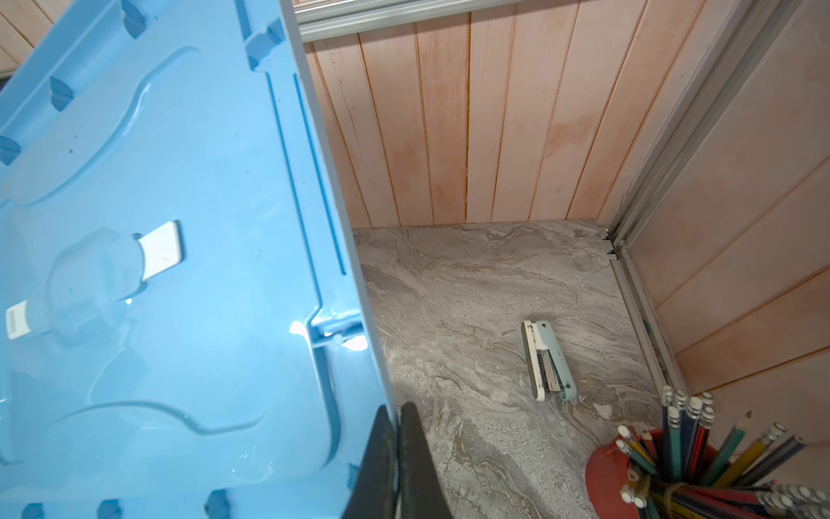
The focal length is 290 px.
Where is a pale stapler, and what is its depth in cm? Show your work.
Position in the image: (551, 379)
Endpoints: (528, 363), (564, 357)
Size in pixels = √((564 − 528)² + (363 − 357)²) = 36 px
Actual size ≈ 5.1 cm
Depth = focal length × actual size ÷ size in pixels = 290 × 5.1 ÷ 36 = 41.1 cm
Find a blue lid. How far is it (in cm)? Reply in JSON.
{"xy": [194, 377], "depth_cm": 12.5}
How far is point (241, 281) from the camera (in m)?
0.118
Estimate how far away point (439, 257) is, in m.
0.566
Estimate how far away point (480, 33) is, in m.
0.356
